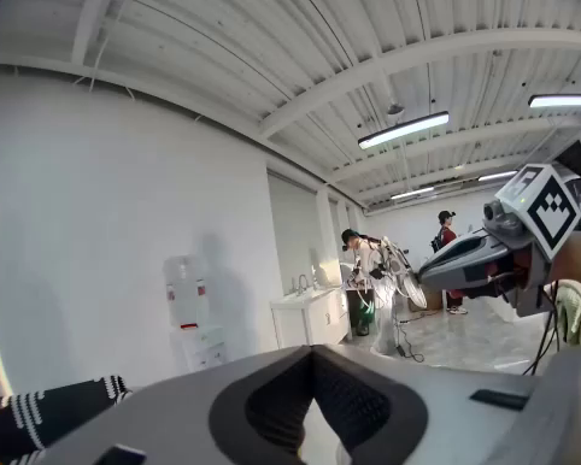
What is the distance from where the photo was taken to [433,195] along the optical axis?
3697mm

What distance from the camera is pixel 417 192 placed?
12.439 feet

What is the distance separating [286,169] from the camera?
8.821 feet

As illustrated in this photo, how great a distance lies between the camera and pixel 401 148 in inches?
101.24

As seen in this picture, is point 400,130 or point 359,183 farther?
point 359,183

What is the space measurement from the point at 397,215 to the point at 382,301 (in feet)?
10.89

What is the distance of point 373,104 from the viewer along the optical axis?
1.81 m

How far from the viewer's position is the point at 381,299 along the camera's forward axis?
1637mm

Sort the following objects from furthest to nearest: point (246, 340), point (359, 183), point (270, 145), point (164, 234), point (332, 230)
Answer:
point (359, 183) > point (332, 230) > point (270, 145) > point (246, 340) > point (164, 234)

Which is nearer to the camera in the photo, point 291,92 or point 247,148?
point 291,92

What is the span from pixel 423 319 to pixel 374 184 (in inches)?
127.59

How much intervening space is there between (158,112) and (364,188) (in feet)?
14.14

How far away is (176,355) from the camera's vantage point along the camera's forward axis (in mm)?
987

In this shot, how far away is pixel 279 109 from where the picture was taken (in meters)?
1.84

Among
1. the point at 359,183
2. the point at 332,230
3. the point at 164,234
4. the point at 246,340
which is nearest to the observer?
the point at 164,234

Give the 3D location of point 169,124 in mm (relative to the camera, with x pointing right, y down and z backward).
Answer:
(-1067, -971, -1357)

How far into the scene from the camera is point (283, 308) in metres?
1.71

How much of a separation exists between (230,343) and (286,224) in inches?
66.99

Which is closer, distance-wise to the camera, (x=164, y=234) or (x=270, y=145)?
(x=164, y=234)

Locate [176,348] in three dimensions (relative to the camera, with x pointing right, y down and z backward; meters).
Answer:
(-0.813, 0.785, -1.005)

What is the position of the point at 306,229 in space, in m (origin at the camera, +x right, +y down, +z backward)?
(0.272, -0.054, -3.016)

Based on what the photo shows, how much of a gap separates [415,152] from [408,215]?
6.477 feet

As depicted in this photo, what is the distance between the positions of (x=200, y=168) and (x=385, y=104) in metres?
2.15
